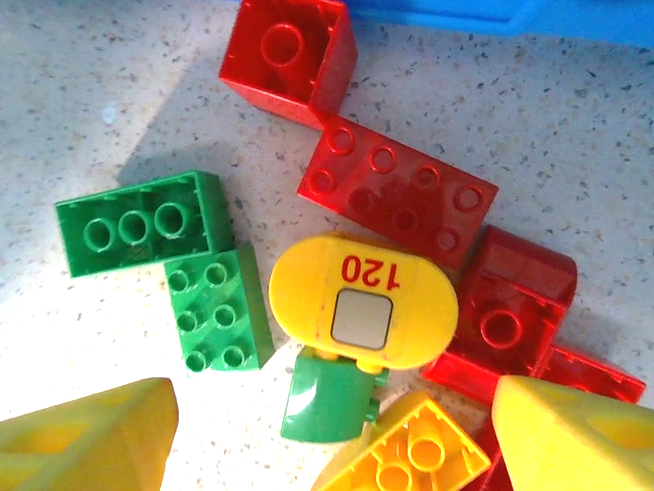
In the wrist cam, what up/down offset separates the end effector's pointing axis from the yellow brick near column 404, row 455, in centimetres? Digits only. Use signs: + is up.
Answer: -6.2
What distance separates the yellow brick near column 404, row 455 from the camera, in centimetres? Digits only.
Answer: 14.8
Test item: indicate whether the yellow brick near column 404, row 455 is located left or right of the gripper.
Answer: right
